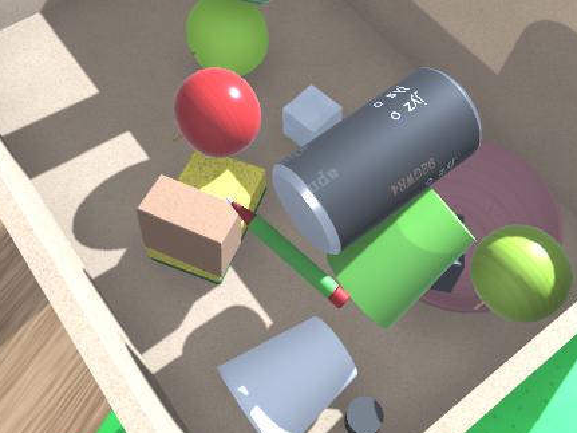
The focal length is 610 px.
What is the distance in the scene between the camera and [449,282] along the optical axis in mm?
444

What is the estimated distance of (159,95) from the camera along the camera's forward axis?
0.62 m

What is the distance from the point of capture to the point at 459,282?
1.683 feet

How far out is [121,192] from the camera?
566 millimetres

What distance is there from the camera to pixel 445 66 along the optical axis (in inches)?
23.12

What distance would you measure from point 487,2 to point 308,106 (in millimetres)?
176

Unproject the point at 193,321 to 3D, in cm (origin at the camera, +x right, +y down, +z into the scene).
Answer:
(-7.8, 8.6, 50.7)

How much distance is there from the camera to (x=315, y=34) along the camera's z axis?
655 millimetres

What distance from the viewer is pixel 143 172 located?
0.58m

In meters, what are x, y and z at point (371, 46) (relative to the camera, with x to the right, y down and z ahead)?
(0.089, -0.181, 0.645)

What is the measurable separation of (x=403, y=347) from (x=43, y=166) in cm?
36.9

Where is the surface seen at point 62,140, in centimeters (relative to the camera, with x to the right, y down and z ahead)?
(-21.7, -7.3, 59.5)

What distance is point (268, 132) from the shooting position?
1.953 ft

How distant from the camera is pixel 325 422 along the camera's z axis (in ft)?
1.53

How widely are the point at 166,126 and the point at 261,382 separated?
29.4cm

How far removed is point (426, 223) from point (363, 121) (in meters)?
0.07
